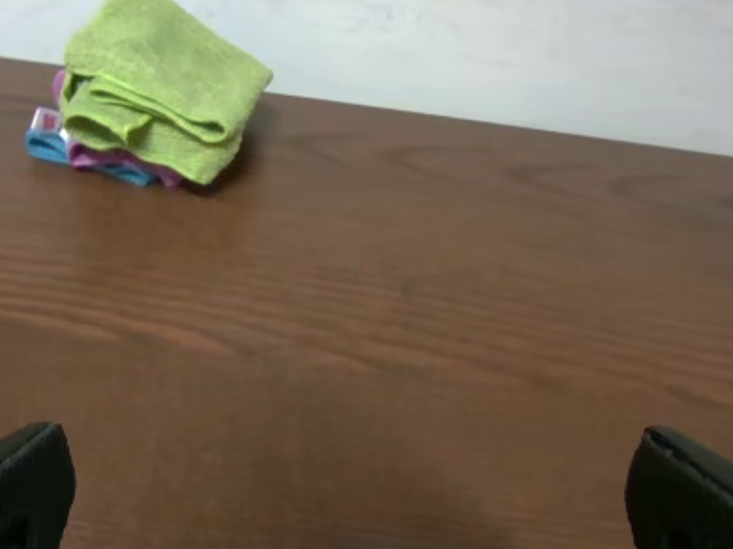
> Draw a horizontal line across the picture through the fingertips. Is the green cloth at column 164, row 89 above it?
yes
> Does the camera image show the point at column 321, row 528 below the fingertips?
yes
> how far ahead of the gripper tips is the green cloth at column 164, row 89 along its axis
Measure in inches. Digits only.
13.3
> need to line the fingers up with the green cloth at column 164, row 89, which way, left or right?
left
